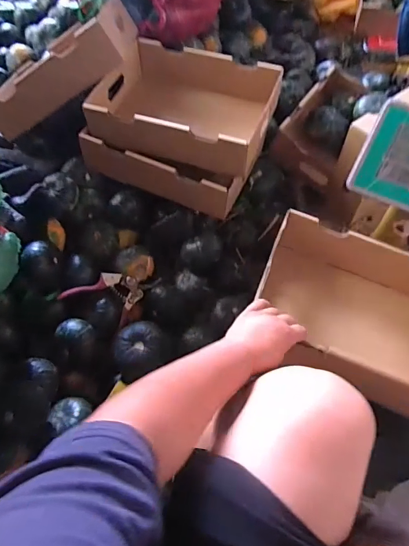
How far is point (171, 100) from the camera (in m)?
0.775
